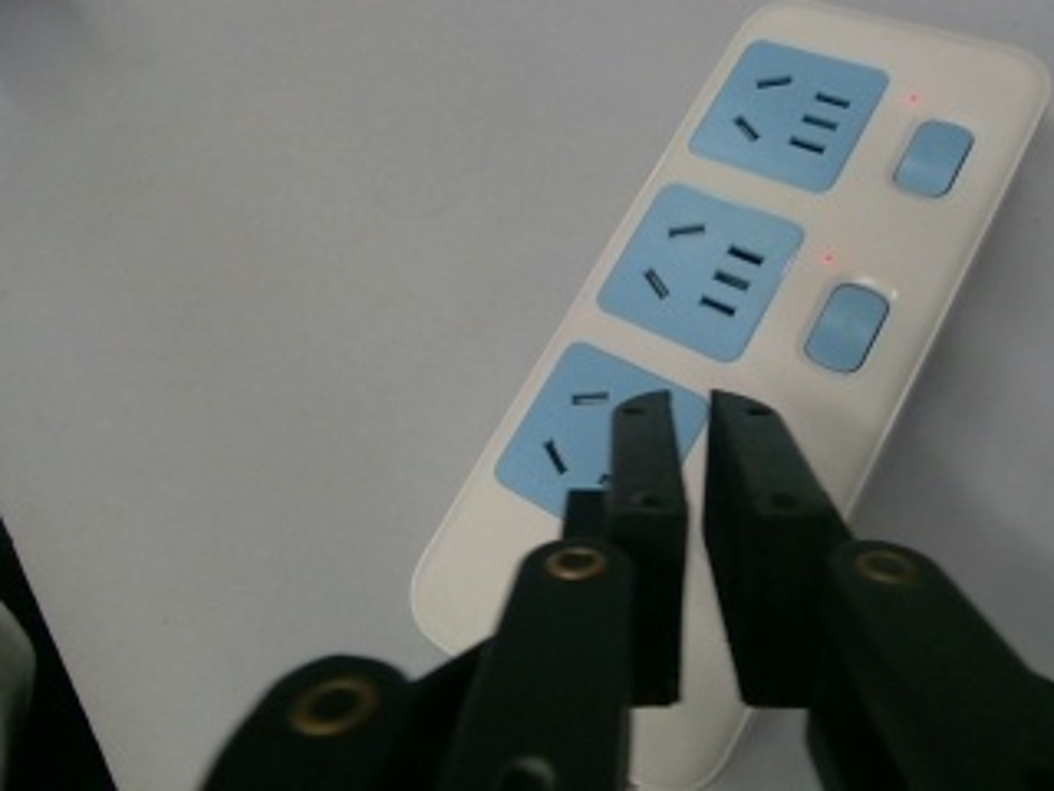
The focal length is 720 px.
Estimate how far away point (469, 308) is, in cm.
19.8
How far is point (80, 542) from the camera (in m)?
0.209
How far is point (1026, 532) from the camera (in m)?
0.148
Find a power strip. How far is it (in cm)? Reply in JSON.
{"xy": [775, 248], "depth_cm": 14.7}
